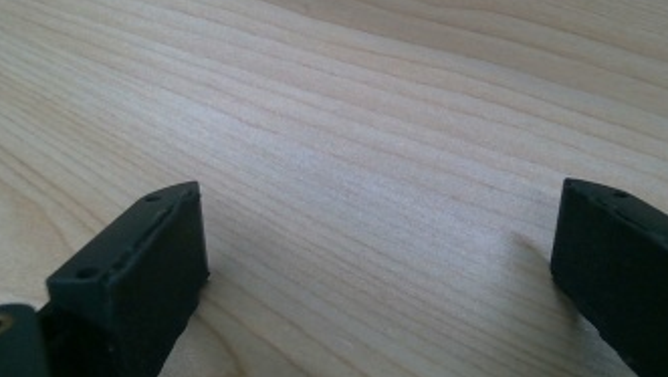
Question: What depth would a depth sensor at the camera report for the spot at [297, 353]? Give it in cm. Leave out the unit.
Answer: 9.6

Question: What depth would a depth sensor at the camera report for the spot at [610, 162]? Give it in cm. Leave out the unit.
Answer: 11.6

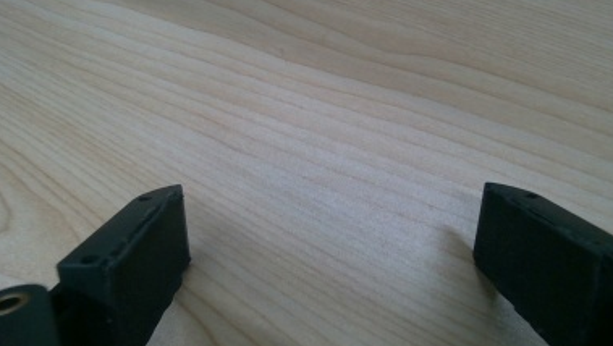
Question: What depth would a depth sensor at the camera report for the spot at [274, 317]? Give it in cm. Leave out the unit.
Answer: 9.4

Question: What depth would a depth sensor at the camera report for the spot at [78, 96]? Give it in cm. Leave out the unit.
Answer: 12.9

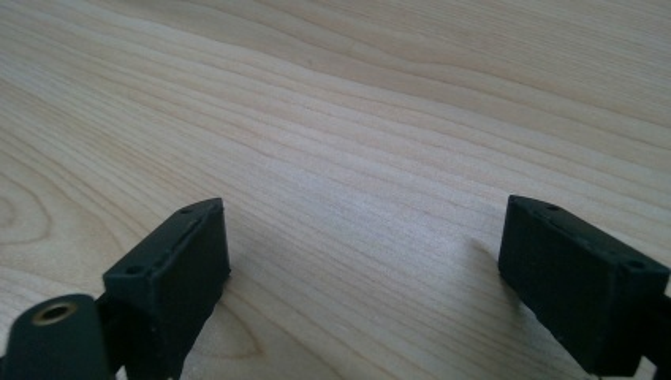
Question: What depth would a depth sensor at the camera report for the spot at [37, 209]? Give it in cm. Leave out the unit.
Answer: 11.1

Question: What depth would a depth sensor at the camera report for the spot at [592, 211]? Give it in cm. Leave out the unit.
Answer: 11.2

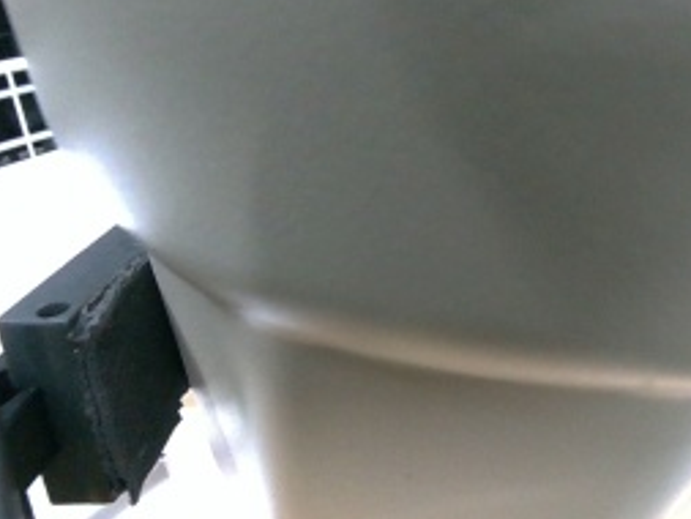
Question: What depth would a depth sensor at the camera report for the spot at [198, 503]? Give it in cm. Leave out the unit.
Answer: 34.6

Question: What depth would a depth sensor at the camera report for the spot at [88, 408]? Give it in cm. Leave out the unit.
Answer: 7.5

